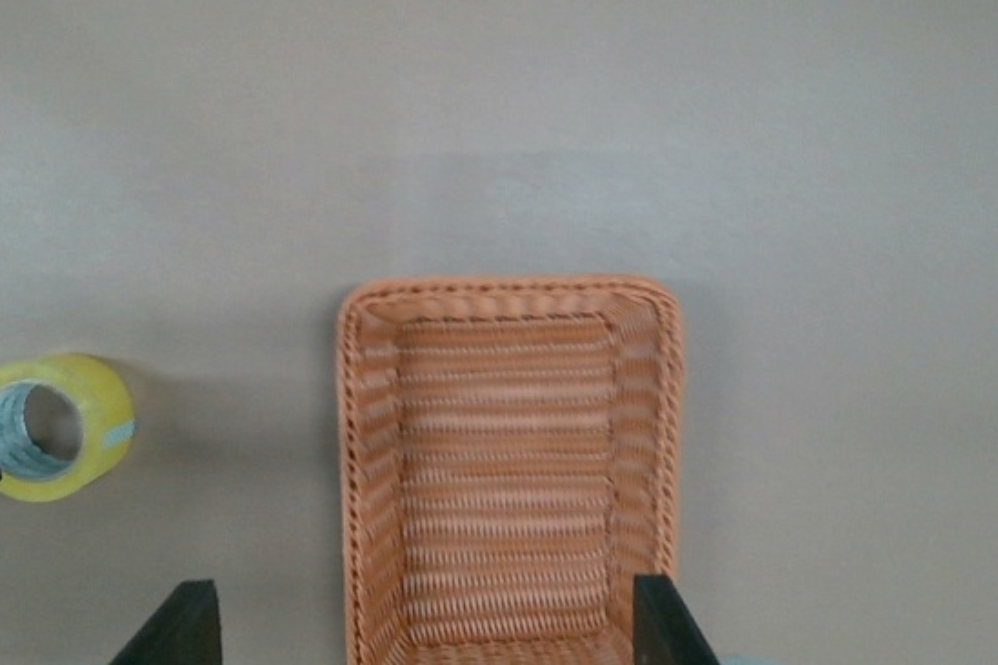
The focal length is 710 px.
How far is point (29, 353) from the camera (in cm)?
56.7
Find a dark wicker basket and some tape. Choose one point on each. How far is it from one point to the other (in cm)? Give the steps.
Dark wicker basket: at (359, 495), depth ~ 51.4 cm
Tape: at (88, 406), depth ~ 51.9 cm
Offset in the image plane ~ 21.3 cm
Depth offset = 51.9 - 51.4 = 0.5 cm
Total distance = sqrt(offset in the image plane**2 + depth offset**2) = sqrt(21.3**2 + 0.5**2) = 21.3 cm
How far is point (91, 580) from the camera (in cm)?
58.1
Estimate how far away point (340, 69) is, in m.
0.54
